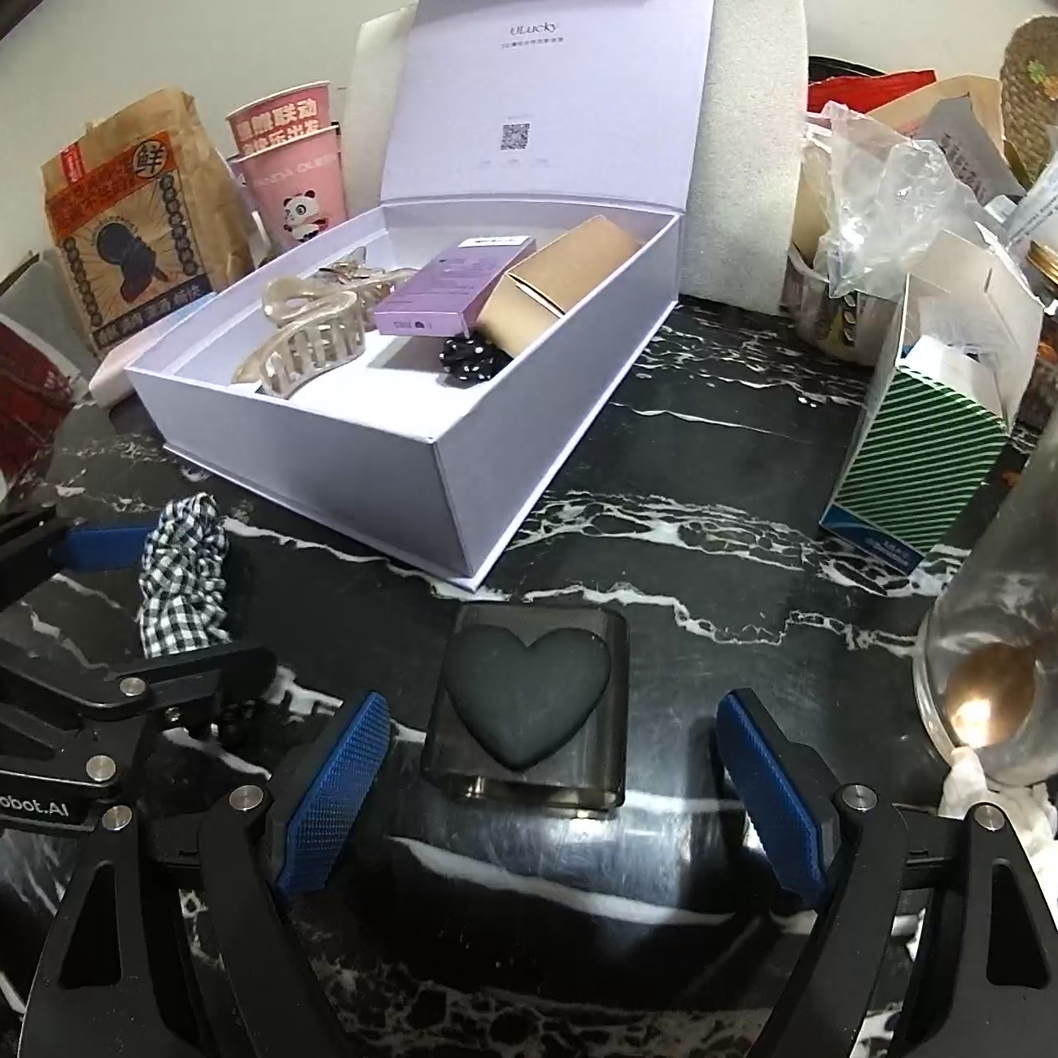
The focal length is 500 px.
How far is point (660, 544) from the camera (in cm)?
16.4
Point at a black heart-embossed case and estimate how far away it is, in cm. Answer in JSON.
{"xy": [583, 776], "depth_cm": 9.2}
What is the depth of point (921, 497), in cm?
12.7
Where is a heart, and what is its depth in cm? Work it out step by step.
Location: (520, 699)
Endpoints: (450, 695), (598, 702)
Span in pixels = √((598 − 450)² + (702 − 695)²) = 148 px
Actual span ≈ 3.1 cm
Distance = focal length × actual span ÷ span in pixels = 500 × 3.1 ÷ 148 = 10.5 cm
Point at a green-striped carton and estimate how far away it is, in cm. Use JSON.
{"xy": [954, 369], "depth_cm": 10.5}
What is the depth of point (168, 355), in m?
0.198
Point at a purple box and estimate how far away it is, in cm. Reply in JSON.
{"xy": [443, 299], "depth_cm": 20.3}
